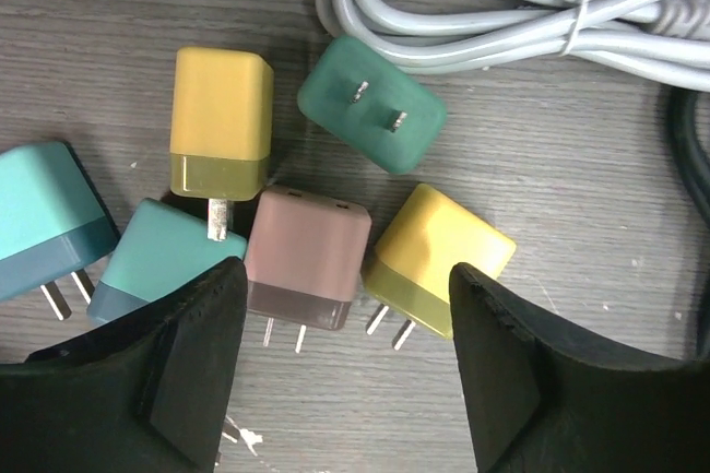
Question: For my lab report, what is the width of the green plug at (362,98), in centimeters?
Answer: 2.5 centimeters

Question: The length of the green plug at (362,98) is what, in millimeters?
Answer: 39 millimeters

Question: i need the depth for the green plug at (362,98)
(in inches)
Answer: 5.3 inches

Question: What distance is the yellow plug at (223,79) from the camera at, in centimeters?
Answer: 13.7 centimeters

